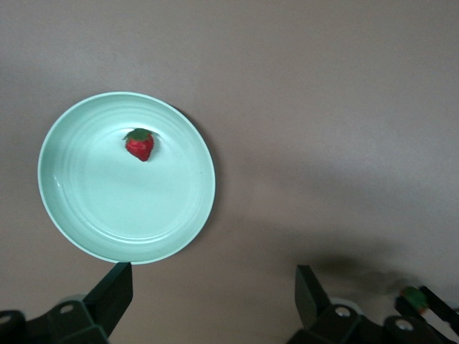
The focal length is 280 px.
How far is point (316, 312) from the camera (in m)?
0.114
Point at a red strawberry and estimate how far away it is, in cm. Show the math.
Position in the image: (139, 140)
Edge pixels: (132, 154), (148, 130)
Size in pixels = sqrt((148 - 132)^2 + (154 - 130)^2) = 29 px
Physical size: about 3.1 cm
Distance from the camera = focal length * physical size / size in pixels = 280 * 3.1 / 29 = 29.9 cm
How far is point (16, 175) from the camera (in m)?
0.333
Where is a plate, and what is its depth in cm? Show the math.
Position in the image: (123, 208)
Edge pixels: (38, 177), (214, 177)
Size in pixels = 214 - 38 = 176 px
Physical size: about 19.8 cm
Distance from the camera = focal length * physical size / size in pixels = 280 * 19.8 / 176 = 31.5 cm
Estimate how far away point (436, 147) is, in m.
0.335
